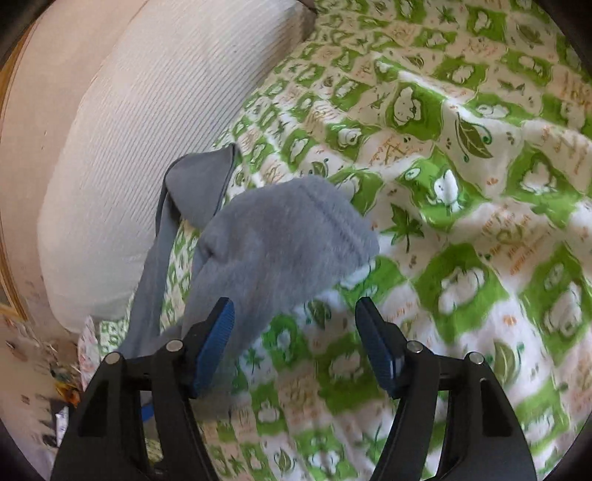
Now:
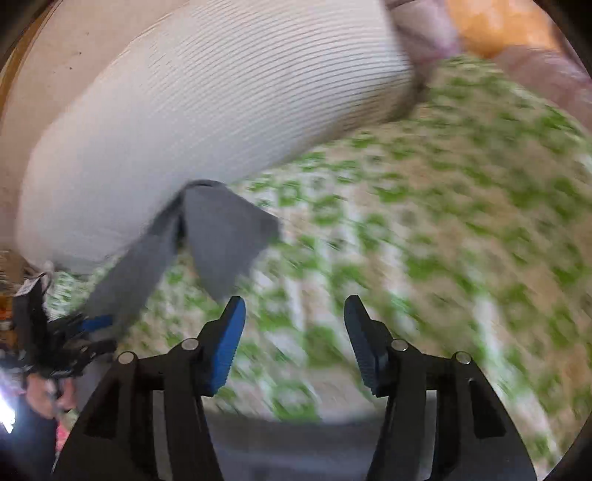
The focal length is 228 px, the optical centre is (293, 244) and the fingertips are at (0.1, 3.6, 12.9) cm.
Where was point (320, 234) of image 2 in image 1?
[266, 132]
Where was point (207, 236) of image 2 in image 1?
[188, 189]
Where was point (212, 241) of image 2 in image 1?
[192, 190]
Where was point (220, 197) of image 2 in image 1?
[191, 160]
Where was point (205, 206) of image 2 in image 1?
[182, 172]
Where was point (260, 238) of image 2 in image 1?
[225, 165]
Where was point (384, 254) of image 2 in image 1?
[315, 109]
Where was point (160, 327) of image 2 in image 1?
[177, 293]
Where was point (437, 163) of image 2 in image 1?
[337, 39]
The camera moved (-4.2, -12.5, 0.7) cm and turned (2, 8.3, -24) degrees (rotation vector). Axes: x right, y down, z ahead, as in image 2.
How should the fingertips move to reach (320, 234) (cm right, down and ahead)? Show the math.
Same point in image 1: (266, 132)
Lens distortion: too large to triangulate
Estimated depth ≈ 24.8 cm
Right of the camera = (x − centre x) × depth / focal length = (320 − 293) × 24.8 / 228 = 2.9 cm
Down from the camera = (y − centre y) × depth / focal length = (234 − 244) × 24.8 / 228 = -1.1 cm
From the fingertips = (right, down, depth) − fingertips = (2.9, -1.1, 24.8) − (0.1, 3.6, 12.9) = (2.8, -4.7, 11.9) cm
Between the fingers? no
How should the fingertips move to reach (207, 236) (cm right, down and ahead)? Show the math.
Same point in image 1: (188, 189)
Lens distortion: too large to triangulate
Estimated depth ≈ 27.7 cm
Right of the camera ≈ -11.1 cm
Down from the camera ≈ -1.0 cm
From the fingertips = (right, down, depth) − fingertips = (-11.1, -1.0, 27.7) − (0.1, 3.6, 12.9) = (-11.2, -4.6, 14.8) cm
Between the fingers? no
